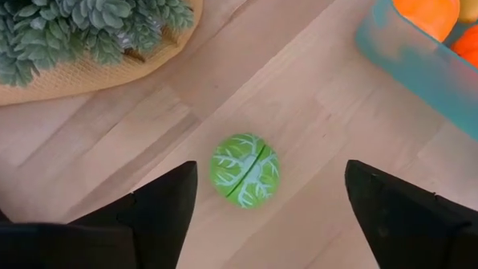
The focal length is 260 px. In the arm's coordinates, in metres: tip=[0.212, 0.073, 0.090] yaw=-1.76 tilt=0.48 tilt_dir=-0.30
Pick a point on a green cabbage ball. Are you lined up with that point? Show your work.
Green cabbage ball: at (245, 170)
Where the gripper would land: (252, 168)
Gap right in the image ~ -0.005 m
Gap up in the image ~ -0.002 m
Image right, in the arm's axes = (cos(yaw), sin(yaw)) = (cos(-1.76), sin(-1.76)) = (-0.188, -0.982)
Image up, in the arm's axes = (-sin(yaw), cos(yaw)) = (0.982, -0.188)
Move = gap right * image right + gap up * image up = -0.005 * (-0.188, -0.982) + (-0.002) * (0.982, -0.188) = (-0.001, 0.005) m
Target = tip + move = (0.212, 0.073) + (-0.001, 0.005) = (0.211, 0.078) m
Distance to move = sqrt((-0.001)**2 + 0.005**2) = 0.005 m
Lined up (within 0.02 m)? 0.005 < 0.02, so yes
